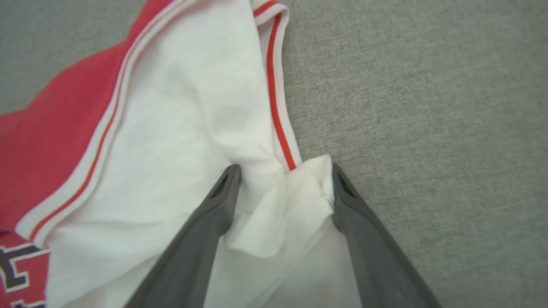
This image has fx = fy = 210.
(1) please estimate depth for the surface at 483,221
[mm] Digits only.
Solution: 87
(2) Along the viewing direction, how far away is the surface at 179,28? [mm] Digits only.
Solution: 109
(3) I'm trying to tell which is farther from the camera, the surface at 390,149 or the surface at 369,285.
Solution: surface at 390,149
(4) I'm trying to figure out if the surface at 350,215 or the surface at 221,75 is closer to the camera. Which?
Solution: surface at 350,215
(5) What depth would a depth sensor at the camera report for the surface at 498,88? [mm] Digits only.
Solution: 96
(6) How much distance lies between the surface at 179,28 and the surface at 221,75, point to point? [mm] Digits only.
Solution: 37
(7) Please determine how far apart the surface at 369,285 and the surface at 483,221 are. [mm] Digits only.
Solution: 67
